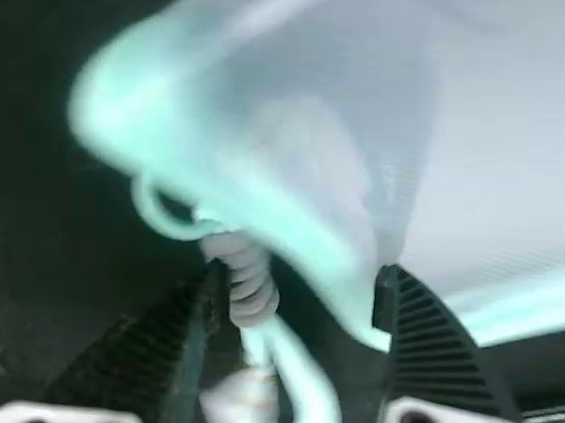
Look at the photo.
If you stretched a string from point (535, 17) straight to point (146, 230), how long would it be (cm)? Write numbers in words. -> Ten centimetres.
Point (492, 388): less than 6 centimetres from camera? True or false? -> False.
closer one? point (412, 251) / point (73, 49) -> Point (73, 49).
Distance of point (492, 388) relative to point (81, 332) (cm)? Write numbers in words. -> Thirteen centimetres.
Looking from the camera, how much further away is point (146, 230) than point (183, 25) (cm)? Write numbers in words. -> Four centimetres.
How far is point (73, 49) away from point (412, 251) (cm)? Write numbers in words. -> Nine centimetres.
How far away does point (81, 332) sit from the point where this was shot (cm)? Write numbers in words. -> Sixteen centimetres.
